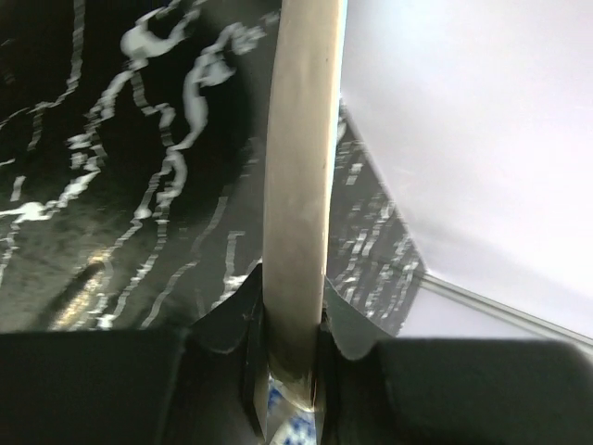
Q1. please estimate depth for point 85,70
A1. 16.7 centimetres

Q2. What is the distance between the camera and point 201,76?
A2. 21.5 centimetres

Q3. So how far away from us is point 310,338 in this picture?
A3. 9.5 centimetres

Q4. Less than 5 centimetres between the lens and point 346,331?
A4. No

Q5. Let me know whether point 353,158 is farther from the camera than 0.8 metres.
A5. No

